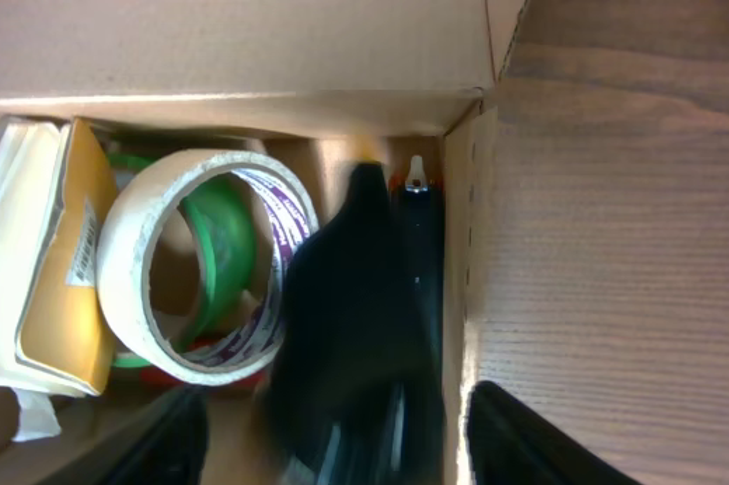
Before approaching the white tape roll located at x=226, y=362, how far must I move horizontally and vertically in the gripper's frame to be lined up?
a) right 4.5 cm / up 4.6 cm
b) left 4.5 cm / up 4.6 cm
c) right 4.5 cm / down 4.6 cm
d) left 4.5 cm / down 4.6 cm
d

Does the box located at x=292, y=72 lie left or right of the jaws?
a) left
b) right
a

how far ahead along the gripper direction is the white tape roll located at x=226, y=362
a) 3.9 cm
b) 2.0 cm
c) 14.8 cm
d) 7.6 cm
d

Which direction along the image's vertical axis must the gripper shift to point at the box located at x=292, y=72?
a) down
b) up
b

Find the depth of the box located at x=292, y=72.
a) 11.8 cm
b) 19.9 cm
a

